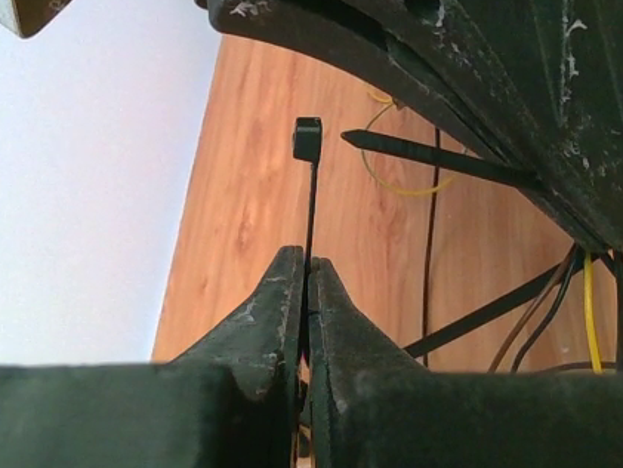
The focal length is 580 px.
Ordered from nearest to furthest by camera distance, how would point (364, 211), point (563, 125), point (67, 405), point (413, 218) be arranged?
point (67, 405) < point (563, 125) < point (413, 218) < point (364, 211)

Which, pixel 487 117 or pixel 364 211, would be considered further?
pixel 364 211

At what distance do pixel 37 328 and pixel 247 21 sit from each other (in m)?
0.512

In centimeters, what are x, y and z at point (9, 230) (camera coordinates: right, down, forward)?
(-30.0, -0.4, 56.9)

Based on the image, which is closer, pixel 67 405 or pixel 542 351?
pixel 67 405

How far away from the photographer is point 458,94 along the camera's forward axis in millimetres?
135

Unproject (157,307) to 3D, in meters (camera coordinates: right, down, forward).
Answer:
(-0.170, 0.080, 0.644)

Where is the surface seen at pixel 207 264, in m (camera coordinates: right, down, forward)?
(-0.102, 0.029, 0.571)

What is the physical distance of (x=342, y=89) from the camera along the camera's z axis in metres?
0.480

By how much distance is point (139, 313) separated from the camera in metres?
0.631

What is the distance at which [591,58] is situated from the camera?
0.460 ft

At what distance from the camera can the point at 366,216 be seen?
1.302 ft

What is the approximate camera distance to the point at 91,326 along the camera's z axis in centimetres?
59.4

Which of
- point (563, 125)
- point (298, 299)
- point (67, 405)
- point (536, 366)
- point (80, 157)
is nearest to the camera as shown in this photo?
point (67, 405)

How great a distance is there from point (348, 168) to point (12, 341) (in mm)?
362

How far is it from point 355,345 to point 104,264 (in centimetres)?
58.0

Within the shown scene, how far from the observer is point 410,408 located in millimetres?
33

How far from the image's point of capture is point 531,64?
13.4 cm

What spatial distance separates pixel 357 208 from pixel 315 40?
10.62 inches

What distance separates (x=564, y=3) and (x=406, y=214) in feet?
0.788

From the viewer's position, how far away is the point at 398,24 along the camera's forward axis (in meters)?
0.125

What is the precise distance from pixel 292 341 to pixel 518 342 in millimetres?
213

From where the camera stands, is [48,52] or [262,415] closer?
[262,415]
